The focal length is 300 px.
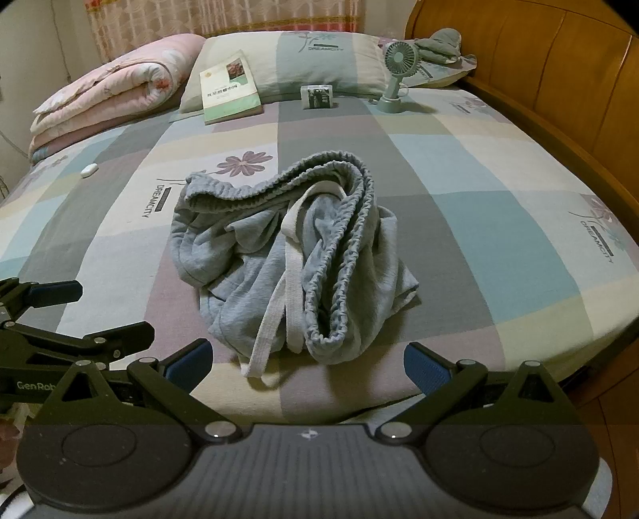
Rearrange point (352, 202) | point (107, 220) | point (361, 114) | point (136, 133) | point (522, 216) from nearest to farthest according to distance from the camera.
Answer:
point (352, 202) → point (522, 216) → point (107, 220) → point (361, 114) → point (136, 133)

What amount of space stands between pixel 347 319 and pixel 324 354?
33 mm

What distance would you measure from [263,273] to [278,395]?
11.5 cm

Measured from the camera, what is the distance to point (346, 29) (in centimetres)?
174.2

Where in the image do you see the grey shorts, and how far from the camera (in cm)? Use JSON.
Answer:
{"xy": [288, 256], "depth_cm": 24.8}

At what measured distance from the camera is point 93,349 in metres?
0.119

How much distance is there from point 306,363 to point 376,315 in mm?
85

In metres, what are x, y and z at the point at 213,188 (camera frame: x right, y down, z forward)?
(-0.085, -0.076, 0.246)

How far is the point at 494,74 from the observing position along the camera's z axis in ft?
2.297

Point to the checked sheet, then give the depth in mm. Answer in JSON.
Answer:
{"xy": [459, 224], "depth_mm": 385}

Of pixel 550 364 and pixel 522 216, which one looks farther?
pixel 522 216

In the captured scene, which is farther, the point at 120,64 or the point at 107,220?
the point at 120,64

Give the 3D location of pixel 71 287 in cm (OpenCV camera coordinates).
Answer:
(-20.3, 1.0, 19.2)

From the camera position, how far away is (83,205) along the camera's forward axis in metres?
0.514

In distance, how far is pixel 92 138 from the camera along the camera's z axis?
2.811ft

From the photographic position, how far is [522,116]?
0.623m

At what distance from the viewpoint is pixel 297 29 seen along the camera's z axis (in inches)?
68.31

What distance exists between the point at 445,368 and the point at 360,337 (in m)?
0.139

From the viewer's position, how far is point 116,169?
1.964ft
